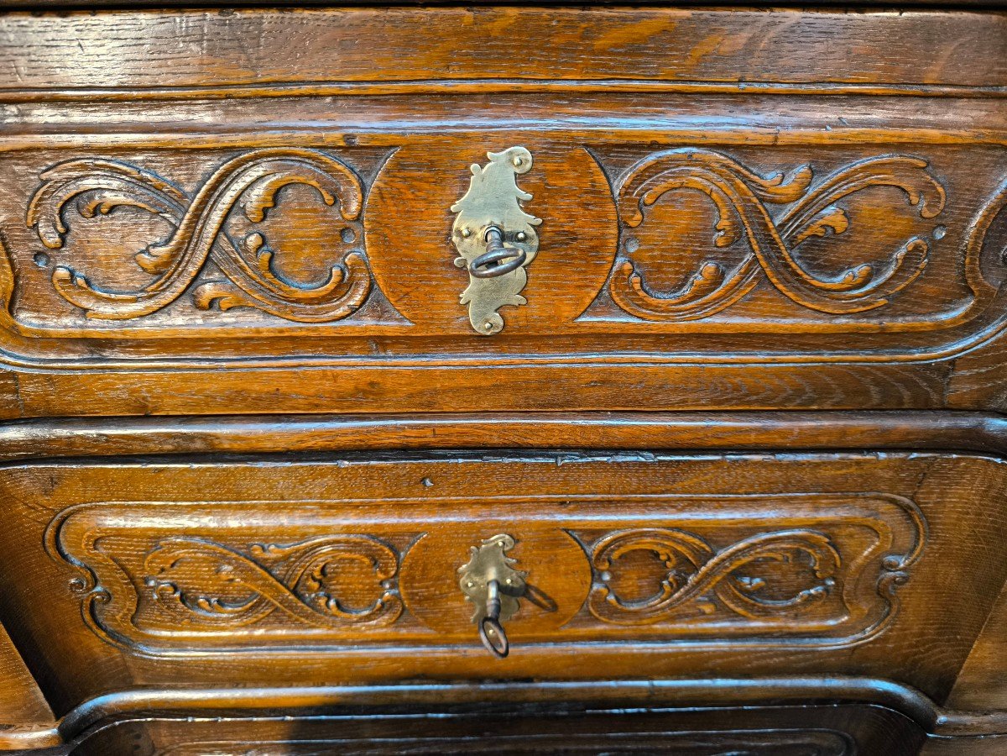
Work out how far the carved panel border at pixel (367, 565) is from the carved scroll motif at pixel (205, 236). -> Just about 12 inches.
What is the maximum extent of the carved scroll motif at pixel (205, 236)? -> It measures roughly 9 inches.
What size is the carved panel border at pixel (367, 565) along its longest edge? -> It measures roughly 28 inches.
How long is the brass hardware at pixel (495, 238) physically? -> About 5 inches, I think.
